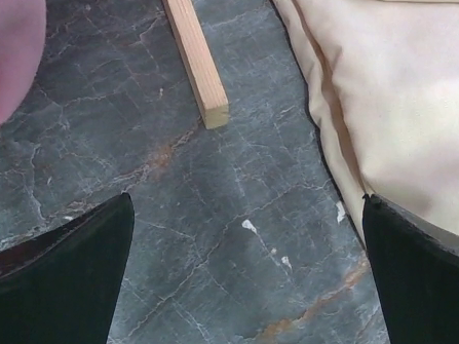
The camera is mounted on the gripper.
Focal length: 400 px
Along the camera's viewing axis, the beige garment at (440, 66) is 19.6 centimetres out.
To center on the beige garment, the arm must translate right.
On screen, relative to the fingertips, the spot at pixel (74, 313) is lower.
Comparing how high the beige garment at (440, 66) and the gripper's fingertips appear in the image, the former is higher.
